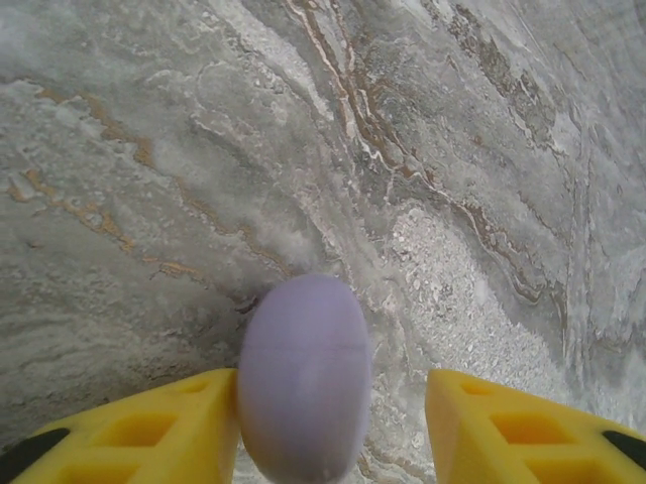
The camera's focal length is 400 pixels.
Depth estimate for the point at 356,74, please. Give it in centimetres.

That's 14.4 cm.

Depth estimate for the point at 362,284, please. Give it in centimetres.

That's 13.6 cm.

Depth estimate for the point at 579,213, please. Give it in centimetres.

That's 27.8 cm.

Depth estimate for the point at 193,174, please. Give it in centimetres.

That's 10.2 cm.

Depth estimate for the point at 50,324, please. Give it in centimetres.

That's 7.9 cm.

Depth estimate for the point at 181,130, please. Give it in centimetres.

That's 10.0 cm.

